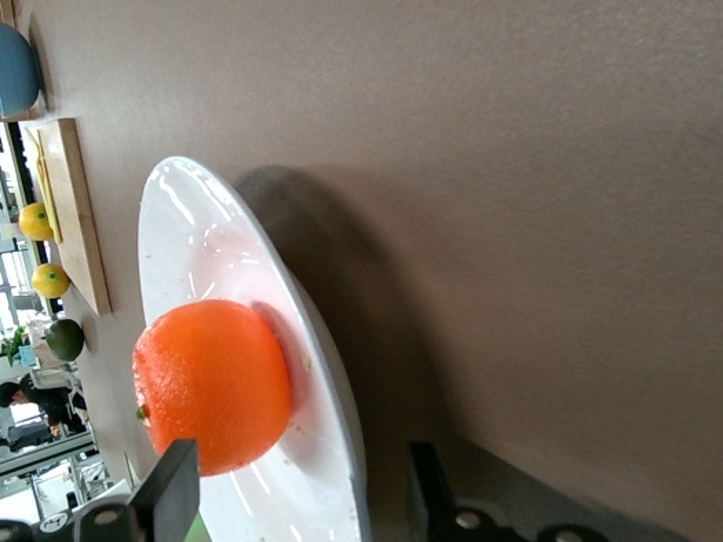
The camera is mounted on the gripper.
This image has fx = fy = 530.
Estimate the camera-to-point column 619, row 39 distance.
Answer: 0.098 m
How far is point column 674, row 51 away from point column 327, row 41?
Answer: 0.107 m
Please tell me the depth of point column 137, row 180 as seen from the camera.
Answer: 0.408 m
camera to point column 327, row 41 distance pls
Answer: 0.169 m
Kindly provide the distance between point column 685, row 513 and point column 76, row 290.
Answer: 1.044 m
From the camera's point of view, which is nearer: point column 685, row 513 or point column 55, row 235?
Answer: point column 685, row 513
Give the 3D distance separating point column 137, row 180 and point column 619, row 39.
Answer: 0.382 m
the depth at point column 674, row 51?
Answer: 0.091 m
